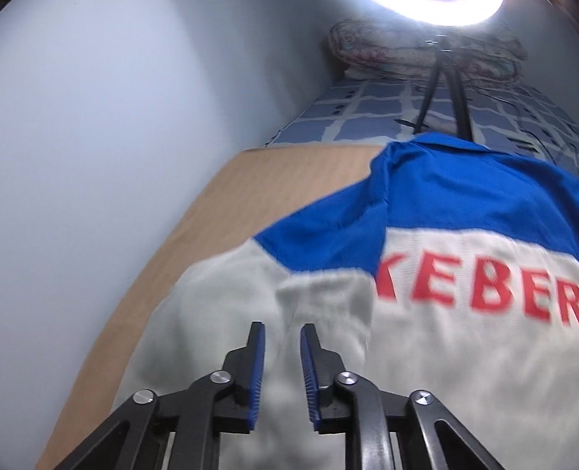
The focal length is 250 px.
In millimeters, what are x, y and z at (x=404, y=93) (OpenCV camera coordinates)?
(364, -454, 658)

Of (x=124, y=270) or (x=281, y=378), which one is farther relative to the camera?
(x=124, y=270)

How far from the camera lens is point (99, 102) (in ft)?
0.79

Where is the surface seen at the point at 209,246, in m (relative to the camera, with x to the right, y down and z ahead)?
(-0.115, 0.016, 0.358)

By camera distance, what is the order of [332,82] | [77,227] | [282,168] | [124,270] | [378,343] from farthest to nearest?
[332,82] → [282,168] → [124,270] → [77,227] → [378,343]

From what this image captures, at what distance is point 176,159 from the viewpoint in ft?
1.24

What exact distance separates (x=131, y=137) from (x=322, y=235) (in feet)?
0.99

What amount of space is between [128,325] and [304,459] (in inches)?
11.43

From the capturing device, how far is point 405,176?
0.31 metres

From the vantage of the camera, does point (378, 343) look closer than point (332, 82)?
Yes

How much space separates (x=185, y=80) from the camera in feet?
1.17

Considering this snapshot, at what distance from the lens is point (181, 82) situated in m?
0.35

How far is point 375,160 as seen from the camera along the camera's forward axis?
336 millimetres

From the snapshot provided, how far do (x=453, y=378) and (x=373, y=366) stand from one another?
7.3 cm

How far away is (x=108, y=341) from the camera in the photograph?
27.9cm

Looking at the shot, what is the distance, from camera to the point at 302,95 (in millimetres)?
692

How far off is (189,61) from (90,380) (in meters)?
0.54

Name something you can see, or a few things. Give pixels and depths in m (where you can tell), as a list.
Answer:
- rolled quilt [419, 47]
- blue checked sheet [379, 109]: 0.597 m
- jacket [419, 346]: 0.168 m
